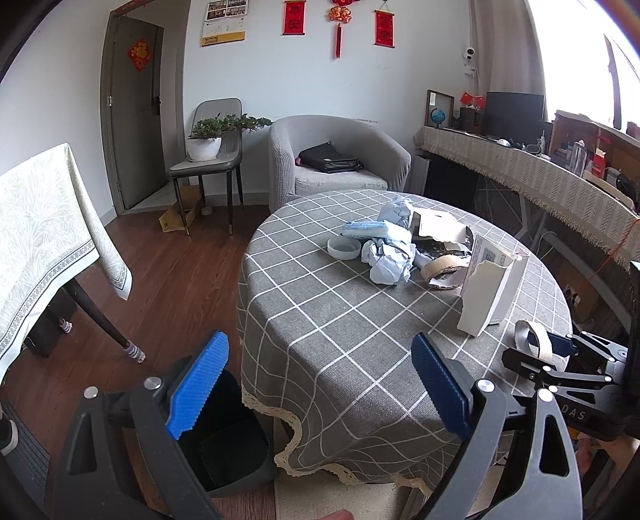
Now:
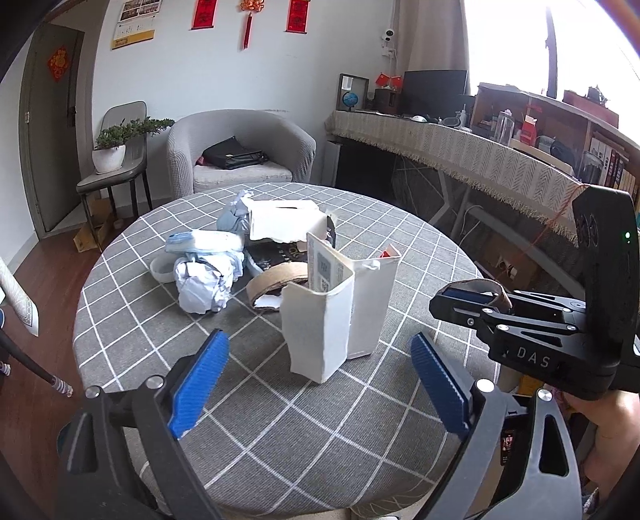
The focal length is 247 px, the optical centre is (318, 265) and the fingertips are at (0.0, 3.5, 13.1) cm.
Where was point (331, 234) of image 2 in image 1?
[469, 240]
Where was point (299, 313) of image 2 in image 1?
[484, 281]
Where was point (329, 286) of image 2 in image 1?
[503, 265]
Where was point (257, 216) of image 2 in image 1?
[423, 219]
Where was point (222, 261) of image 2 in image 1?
[406, 247]
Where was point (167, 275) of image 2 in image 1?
[349, 253]
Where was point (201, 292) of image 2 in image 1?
[393, 268]
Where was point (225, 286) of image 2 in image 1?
[410, 265]
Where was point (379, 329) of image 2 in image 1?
[507, 307]
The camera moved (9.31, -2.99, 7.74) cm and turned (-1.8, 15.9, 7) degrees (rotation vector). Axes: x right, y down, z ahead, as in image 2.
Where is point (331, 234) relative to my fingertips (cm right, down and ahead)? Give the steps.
Match in image 1: (469, 240)
Lens distortion: too large to triangulate
Estimated depth: about 23.1 cm
Right of the camera = (x - centre x) * depth / focal length = (331 - 318) * 23.1 / 247 = 1.2 cm
Down from the camera = (y - centre y) * depth / focal length = (234 - 265) * 23.1 / 247 = -2.9 cm
Offset = (right, down, depth) - fingertips = (1.2, -2.9, 23.1) - (0.0, 3.5, 13.1) = (1.2, -6.4, 10.0) cm
Between the fingers? no
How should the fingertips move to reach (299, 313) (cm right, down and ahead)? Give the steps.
Match in image 1: (484, 281)
Lens distortion: too large to triangulate
Estimated depth: about 11.8 cm
Right of the camera = (x - centre x) * depth / focal length = (299 - 318) * 11.8 / 247 = -0.9 cm
Down from the camera = (y - centre y) * depth / focal length = (313 - 265) * 11.8 / 247 = 2.3 cm
Offset = (right, down, depth) - fingertips = (-0.9, 2.3, 11.8) - (0.0, 3.5, 13.1) = (-0.9, -1.2, -1.3) cm
Between the fingers? maybe
